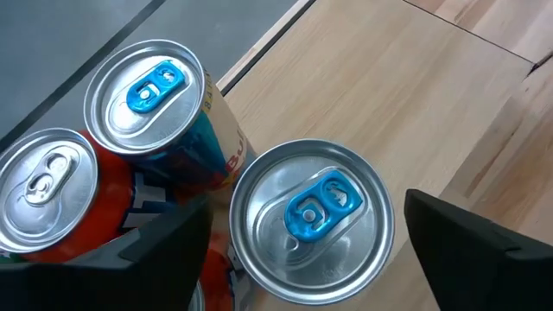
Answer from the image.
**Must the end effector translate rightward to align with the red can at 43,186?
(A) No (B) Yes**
(A)

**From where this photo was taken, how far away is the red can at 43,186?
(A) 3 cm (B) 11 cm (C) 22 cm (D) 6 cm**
(B)

